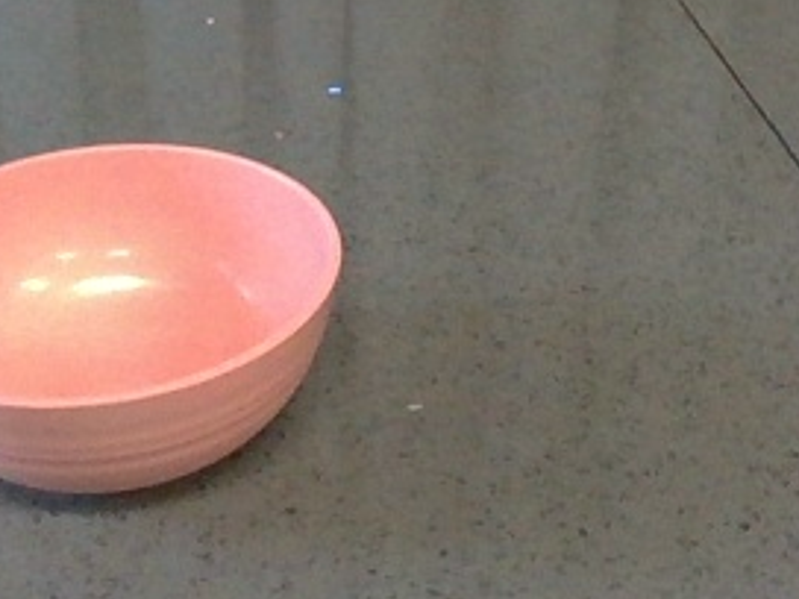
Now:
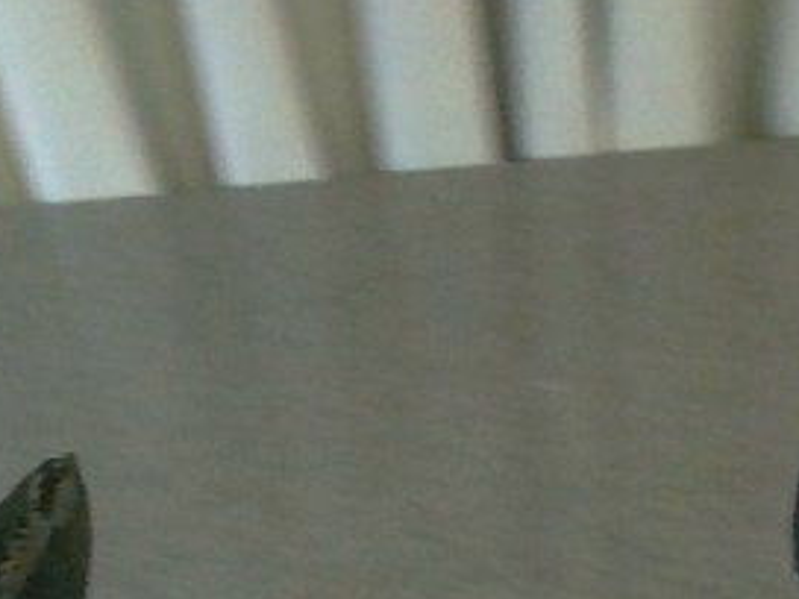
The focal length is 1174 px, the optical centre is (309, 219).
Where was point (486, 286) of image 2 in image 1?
[210, 43]
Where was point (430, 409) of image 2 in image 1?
[130, 119]
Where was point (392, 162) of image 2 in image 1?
out of view
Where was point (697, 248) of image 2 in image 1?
[417, 27]
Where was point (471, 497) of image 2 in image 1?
hidden
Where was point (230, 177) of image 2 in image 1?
out of view
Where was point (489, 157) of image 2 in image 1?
out of view
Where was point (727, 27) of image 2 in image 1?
out of view
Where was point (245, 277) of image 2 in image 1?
out of view
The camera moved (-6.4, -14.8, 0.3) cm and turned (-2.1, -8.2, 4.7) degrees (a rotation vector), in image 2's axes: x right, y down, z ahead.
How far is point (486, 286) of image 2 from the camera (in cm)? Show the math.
Same point in image 1: (210, 43)
Lens distortion: small
With the camera's turn undone = (210, 43) rotated by (2.1, 8.2, -4.7) degrees = (362, 1)
Disparity in y = 1 - 286 = -285 px
Pixels from centre = 1 - 219 = -218 px
Depth = (focal length · move down - pixels from centre · move ahead) / disparity = (1174 · (-14.8) - (-218) · 0.3) / (-285) = (-17375.2 - (-65.4)) / (-285) = -17309.8 / (-285) = 60.7 cm
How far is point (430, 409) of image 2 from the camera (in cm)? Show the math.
Same point in image 1: (130, 119)
Lens distortion: small
With the camera's turn undone = (130, 119) rotated by (2.1, 8.2, -4.7) degrees = (290, 85)
Disparity in y = 85 - 409 = -324 px
Pixels from centre = 85 - 219 = -134 px
Depth = (focal length · move down - pixels from centre · move ahead) / disparity = (1174 · (-14.8) - (-134) · 0.3) / (-324) = (-17375.2 - (-40.2)) / (-324) = -17335 / (-324) = 53.5 cm
